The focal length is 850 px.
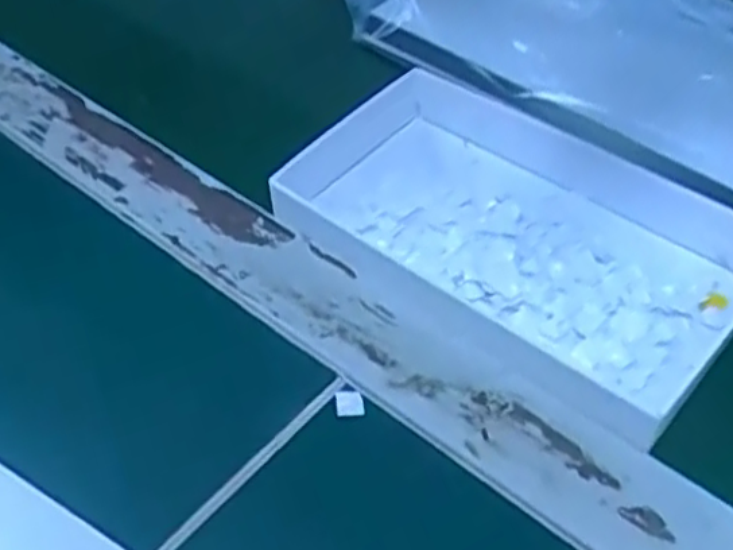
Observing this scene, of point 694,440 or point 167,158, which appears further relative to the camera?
point 167,158

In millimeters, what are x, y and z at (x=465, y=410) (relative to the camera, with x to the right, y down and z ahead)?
(34, 46, 289)

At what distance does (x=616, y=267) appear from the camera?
0.332 meters

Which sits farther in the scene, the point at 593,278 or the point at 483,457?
the point at 593,278

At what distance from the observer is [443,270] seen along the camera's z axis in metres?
0.334

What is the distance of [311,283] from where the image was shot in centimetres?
32.7

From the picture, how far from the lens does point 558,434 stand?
11.12 inches

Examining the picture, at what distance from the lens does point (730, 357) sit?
1.024ft

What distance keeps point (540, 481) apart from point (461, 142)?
169 mm

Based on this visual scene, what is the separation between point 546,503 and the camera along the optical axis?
26.6 cm

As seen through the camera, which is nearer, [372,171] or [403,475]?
[403,475]

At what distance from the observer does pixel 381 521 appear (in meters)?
0.267

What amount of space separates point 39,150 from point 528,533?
0.269 metres

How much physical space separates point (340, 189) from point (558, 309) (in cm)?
11.1

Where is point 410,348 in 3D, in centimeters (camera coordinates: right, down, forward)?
(1.6, 2.6, 30.4)

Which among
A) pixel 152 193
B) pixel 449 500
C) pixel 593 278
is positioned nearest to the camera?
pixel 449 500

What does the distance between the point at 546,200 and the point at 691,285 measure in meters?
0.067

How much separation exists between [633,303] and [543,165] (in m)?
0.081

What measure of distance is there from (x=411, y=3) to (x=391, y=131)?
0.085m

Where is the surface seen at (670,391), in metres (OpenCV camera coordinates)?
(0.106, 0.041, 0.299)

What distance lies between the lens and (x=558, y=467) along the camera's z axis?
0.275 meters

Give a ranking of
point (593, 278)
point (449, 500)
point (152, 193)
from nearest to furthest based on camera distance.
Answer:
1. point (449, 500)
2. point (593, 278)
3. point (152, 193)

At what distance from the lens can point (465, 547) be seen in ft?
0.848
